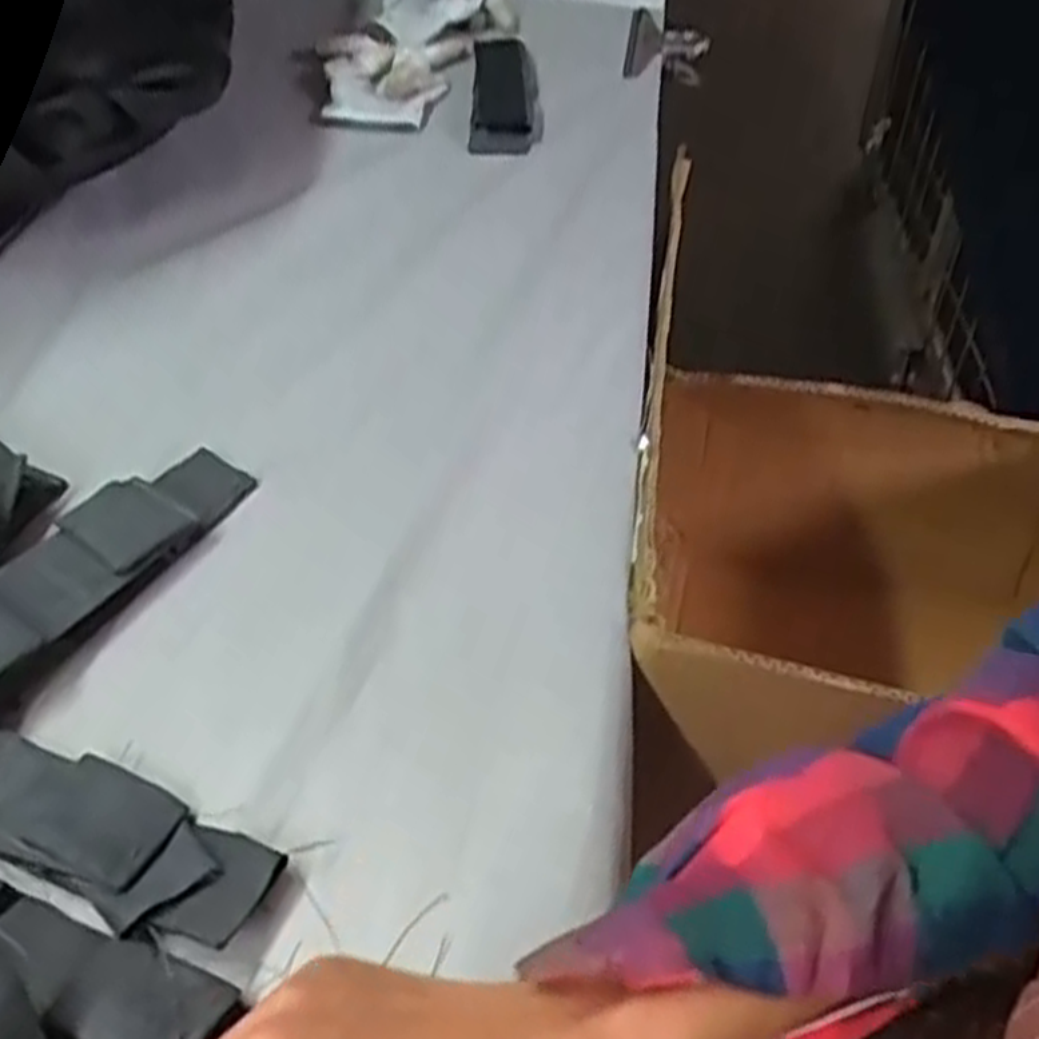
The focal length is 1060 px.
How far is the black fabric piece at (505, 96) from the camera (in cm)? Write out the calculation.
Edges: (506, 38), (505, 155)
Actual span ≈ 9.2 cm
Span in pixels = √((506 − 505)² + (155 − 38)²) = 117 px
Depth = focal length × actual span ÷ span in pixels = 1060 × 9.2 ÷ 117 = 83.4 cm
